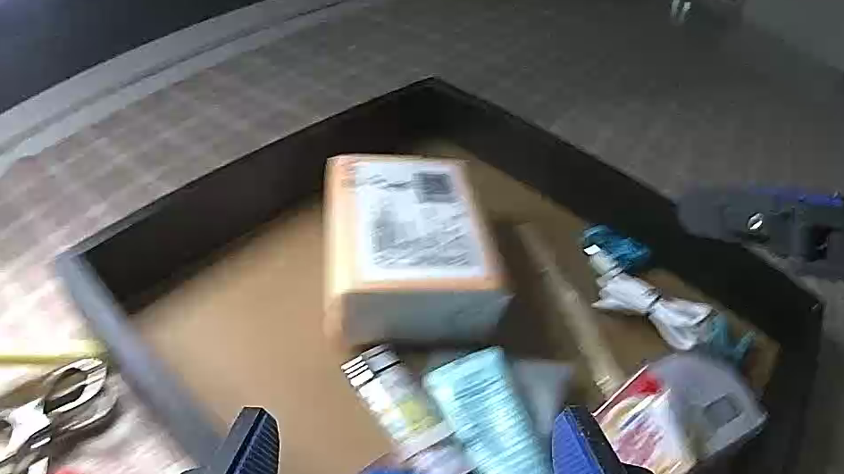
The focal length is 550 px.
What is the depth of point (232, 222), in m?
0.323
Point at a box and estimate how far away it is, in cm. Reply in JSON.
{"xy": [414, 264], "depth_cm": 26.7}
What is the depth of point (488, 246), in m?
0.284
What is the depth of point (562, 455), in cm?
11.0
